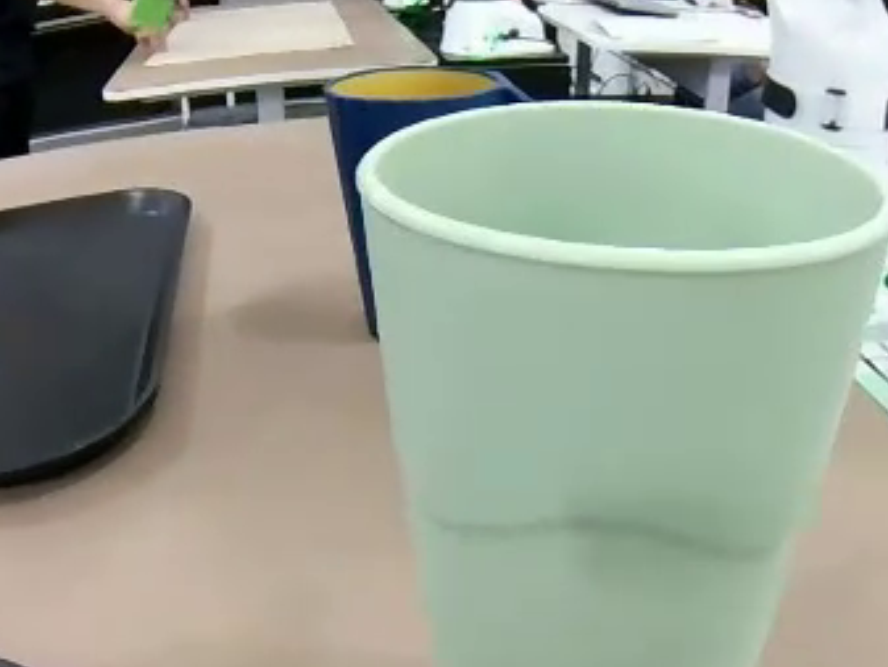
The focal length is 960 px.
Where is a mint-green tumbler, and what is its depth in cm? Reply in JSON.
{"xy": [623, 502], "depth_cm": 13.8}
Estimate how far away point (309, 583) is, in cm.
30.3
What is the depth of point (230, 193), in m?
0.629
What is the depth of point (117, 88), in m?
1.528
